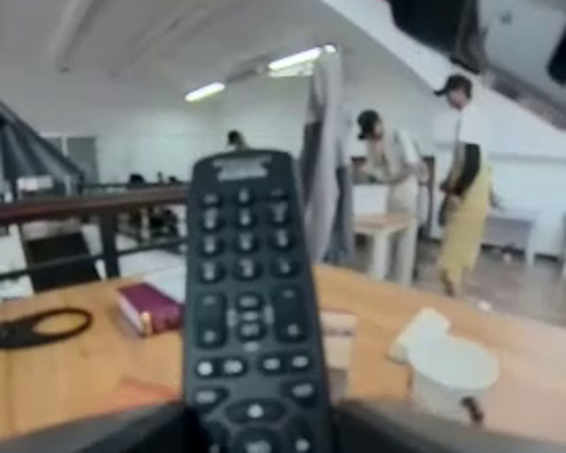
<question>how far apart the point at (x=420, y=126) and the point at (x=317, y=95)
[a] 219 cm [b] 396 cm</question>
<answer>[b]</answer>
<question>Which of the point at (x=420, y=126) or the point at (x=357, y=149) is the shorter distance from the camera?
[a] the point at (x=357, y=149) [b] the point at (x=420, y=126)</question>
<answer>[b]</answer>
<question>Estimate, in the real 3D scene, the distance from the point at (x=357, y=149) to the point at (x=15, y=97).
[a] 1158 cm [b] 3962 cm [c] 626 cm [d] 2141 cm</question>
<answer>[c]</answer>
